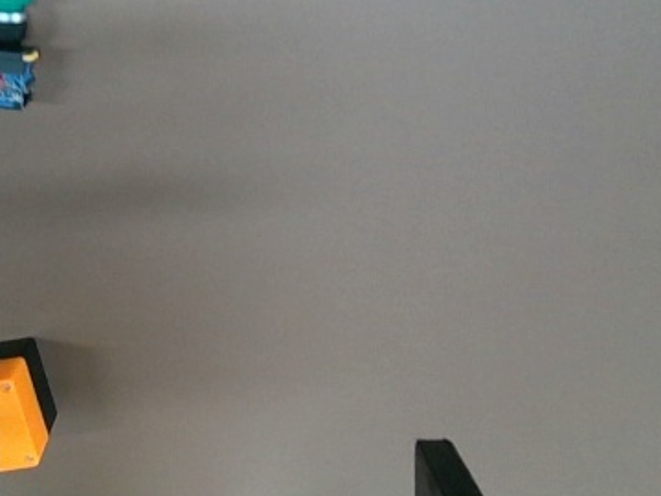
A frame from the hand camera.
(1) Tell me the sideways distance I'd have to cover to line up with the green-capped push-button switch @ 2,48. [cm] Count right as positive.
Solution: -15.8
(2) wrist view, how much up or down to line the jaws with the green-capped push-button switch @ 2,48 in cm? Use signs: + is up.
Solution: 12.2
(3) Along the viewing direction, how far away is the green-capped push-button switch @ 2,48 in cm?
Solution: 48.4
